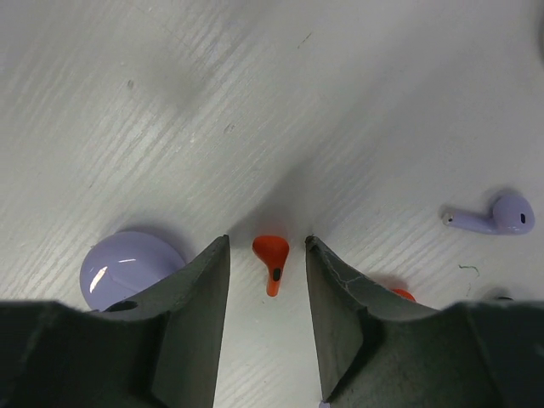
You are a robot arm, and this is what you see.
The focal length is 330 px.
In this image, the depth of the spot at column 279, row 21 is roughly 5 in.
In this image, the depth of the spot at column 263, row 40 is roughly 5 in.
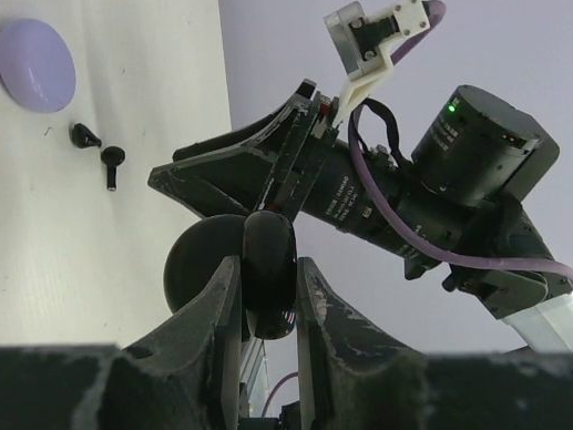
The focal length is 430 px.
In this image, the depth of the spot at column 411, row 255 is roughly 12 in.
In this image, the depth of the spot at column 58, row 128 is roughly 10 in.
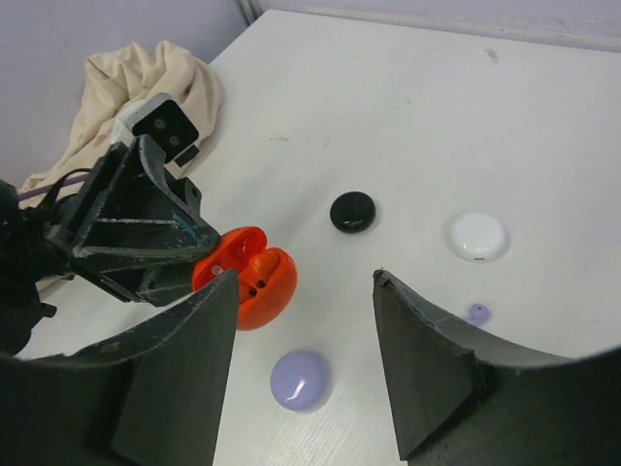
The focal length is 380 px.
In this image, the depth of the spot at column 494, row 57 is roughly 19 in.
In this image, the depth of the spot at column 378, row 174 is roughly 17 in.
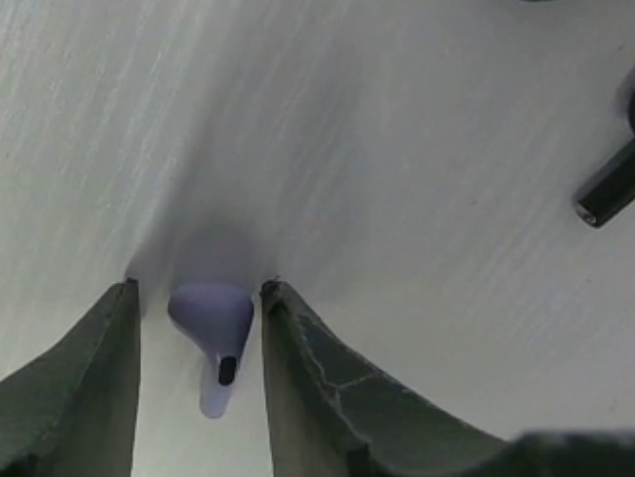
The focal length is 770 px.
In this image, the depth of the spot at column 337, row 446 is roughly 3 in.
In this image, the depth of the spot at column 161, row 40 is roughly 5 in.
